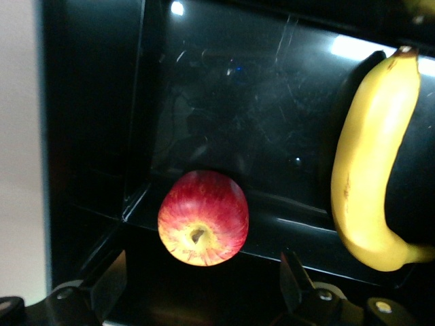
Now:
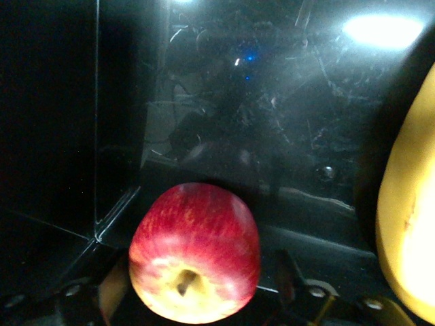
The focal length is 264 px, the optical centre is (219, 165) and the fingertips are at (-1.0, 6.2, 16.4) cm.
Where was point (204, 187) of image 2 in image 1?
[211, 172]
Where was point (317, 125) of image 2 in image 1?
[288, 129]
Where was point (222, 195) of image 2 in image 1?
[223, 178]
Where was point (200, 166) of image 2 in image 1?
[206, 159]
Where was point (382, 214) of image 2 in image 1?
[332, 188]
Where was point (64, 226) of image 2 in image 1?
[102, 211]
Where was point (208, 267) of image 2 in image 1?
[213, 221]
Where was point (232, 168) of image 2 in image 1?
[230, 160]
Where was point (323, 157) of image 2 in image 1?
[293, 151]
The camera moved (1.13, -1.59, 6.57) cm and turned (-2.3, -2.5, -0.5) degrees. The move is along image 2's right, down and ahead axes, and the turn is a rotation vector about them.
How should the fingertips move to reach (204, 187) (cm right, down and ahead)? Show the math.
Same point in image 1: (211, 172)
Lens distortion: small
Corrected for the turn = (211, 172) rotated by (2.3, 2.5, 0.5) degrees = (223, 161)
Parallax in y = 161 - 187 = -26 px
Pixels from centre = 161 - 165 = -4 px
Depth = (focal length · move down - pixels from centre · move ahead) / parallax = (264 · (-1.59) - (-4) · 6.57) / (-26) = (-419.76 - (-26.28)) / (-26) = -393.48 / (-26) = 15.1 cm
Right of the camera = (x - centre x) · depth / focal length = (204 - 219) · 15.1 / 264 = -0.9 cm
Down from the camera = (y - centre y) · depth / focal length = (187 - 165) · 15.1 / 264 = 1.3 cm
From the fingertips = (right, down, depth) - fingertips = (-0.9, 1.3, 15.1) - (-1.0, 6.2, 16.4) = (0.1, -4.9, -1.3) cm
Between the fingers? no
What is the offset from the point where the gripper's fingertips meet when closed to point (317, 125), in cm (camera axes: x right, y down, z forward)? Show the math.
Same point in image 1: (288, 129)
Lens distortion: small
Corrected for the turn = (288, 129) rotated by (2.3, 2.5, 0.5) degrees = (301, 118)
Parallax in x = 301 - 317 = -16 px
Pixels from centre = 301 - 219 = 82 px
Depth = (focal length · move right - pixels from centre · move ahead) / parallax = (264 · 1.13 - 82 · 6.57) / (-16) = (298.32 - 538.74) / (-16) = -240.42 / (-16) = 15.0 cm
Right of the camera = (x - centre x) · depth / focal length = (317 - 219) · 15.0 / 264 = 5.6 cm
Down from the camera = (y - centre y) · depth / focal length = (125 - 165) · 15.0 / 264 = -2.3 cm
From the fingertips = (right, down, depth) - fingertips = (5.6, -2.3, 15.0) - (-1.0, 6.2, 16.4) = (6.6, -8.5, -1.4) cm
Between the fingers? no
